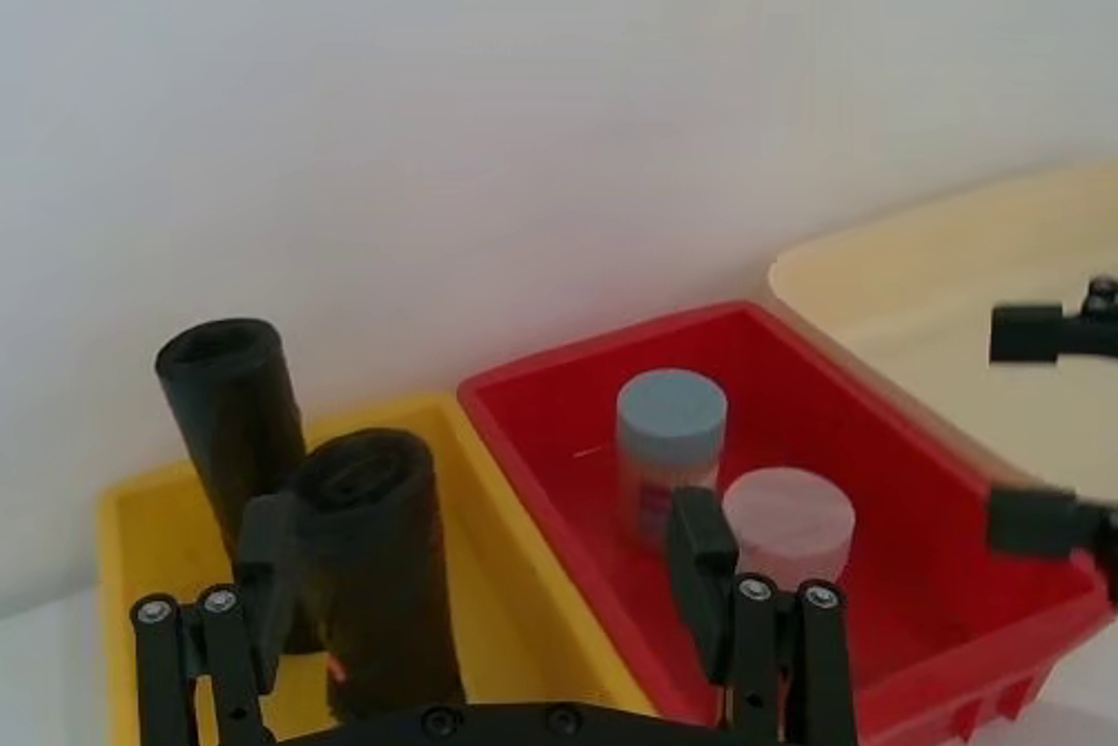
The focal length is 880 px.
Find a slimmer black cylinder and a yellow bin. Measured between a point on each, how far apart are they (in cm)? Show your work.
Slimmer black cylinder: pixel (221, 370), depth ≈ 31.8 cm
Yellow bin: pixel (533, 644), depth ≈ 37.7 cm
Gap in the image plane ≈ 16.5 cm
Depth gap = 37.7 - 31.8 = 5.9 cm
Distance = sqrt(gap in the image plane^2 + depth gap^2) = sqrt(16.5^2 + 5.9^2) = 17.5 cm
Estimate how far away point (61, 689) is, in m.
0.401
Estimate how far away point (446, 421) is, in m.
0.435
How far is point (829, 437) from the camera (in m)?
0.439
